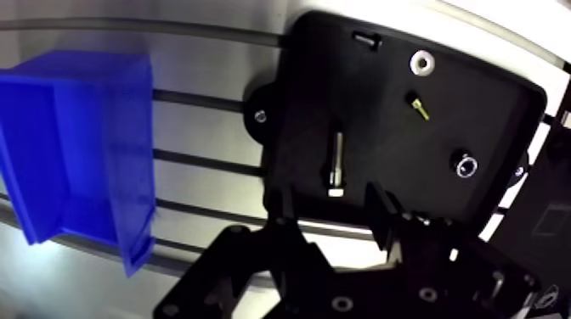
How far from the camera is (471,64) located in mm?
189

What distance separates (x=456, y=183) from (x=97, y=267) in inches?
14.54

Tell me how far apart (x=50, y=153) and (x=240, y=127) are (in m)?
0.17

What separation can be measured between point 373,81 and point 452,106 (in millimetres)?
64

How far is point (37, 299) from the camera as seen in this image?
385 millimetres

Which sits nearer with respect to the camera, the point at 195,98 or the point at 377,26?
the point at 377,26

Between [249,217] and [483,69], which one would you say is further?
[249,217]

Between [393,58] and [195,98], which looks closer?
[393,58]

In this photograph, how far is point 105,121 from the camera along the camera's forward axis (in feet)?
0.51

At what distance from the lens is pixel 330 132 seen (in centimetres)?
22.3

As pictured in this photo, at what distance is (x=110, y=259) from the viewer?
300 mm

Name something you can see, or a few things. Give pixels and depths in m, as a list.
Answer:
- white washer [420, 62]: 0.193 m
- black tray [484, 127]: 0.212 m
- short black screw [365, 37]: 0.183 m
- blue bin [76, 161]: 0.250 m
- nut [464, 164]: 0.221 m
- small brass screw [419, 104]: 0.199 m

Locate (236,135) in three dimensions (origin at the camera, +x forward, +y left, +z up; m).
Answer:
(0.234, 0.026, 0.020)

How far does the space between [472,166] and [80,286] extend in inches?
17.48

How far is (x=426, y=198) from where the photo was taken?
247 millimetres

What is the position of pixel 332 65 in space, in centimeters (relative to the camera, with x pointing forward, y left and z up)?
(19.9, -3.8, 6.2)

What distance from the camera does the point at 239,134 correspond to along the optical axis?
0.23 m

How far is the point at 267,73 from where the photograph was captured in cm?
20.8
